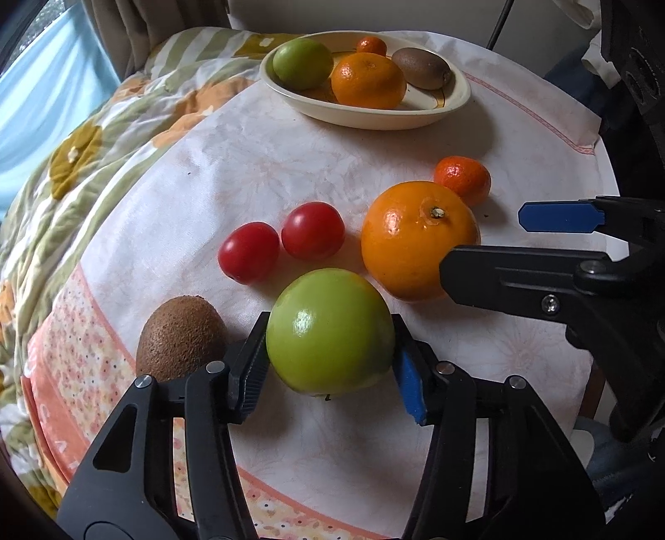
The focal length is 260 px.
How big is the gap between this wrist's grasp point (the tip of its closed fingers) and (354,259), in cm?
3.7

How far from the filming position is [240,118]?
0.644 ft

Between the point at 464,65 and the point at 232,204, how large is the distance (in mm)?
368

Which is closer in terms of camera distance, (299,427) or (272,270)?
(299,427)

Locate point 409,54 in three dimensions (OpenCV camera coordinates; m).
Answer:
(0.078, -0.199, 0.187)

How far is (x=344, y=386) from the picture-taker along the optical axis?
0.08 metres

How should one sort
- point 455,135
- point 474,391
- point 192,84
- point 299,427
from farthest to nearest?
point 192,84
point 455,135
point 299,427
point 474,391

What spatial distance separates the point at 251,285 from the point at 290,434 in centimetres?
8.5

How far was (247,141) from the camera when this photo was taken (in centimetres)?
18.3

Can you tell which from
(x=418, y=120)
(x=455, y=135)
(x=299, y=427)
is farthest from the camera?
(x=455, y=135)

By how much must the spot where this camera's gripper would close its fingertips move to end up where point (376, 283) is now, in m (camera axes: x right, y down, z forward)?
(0.025, -0.019, 0.007)

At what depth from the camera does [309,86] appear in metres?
0.19

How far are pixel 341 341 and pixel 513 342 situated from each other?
0.393 ft

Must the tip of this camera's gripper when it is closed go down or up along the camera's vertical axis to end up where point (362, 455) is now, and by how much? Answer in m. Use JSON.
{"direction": "down", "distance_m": 0.070}

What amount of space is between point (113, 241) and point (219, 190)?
0.10m

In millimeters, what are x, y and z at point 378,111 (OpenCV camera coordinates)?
(31, -94, 148)

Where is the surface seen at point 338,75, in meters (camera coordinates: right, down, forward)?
(0.006, -0.132, 0.155)

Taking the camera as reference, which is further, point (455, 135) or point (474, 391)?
point (455, 135)

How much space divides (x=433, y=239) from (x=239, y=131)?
179 millimetres

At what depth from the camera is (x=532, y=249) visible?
52 mm

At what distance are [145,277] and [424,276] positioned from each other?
168 mm

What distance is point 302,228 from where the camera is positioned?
0.412ft

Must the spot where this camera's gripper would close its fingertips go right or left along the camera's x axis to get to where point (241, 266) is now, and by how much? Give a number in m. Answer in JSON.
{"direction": "left", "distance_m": 0.044}

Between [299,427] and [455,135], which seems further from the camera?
[455,135]

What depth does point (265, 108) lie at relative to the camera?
201 mm

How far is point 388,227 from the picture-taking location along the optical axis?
10.6cm

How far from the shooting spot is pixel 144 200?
16.4cm
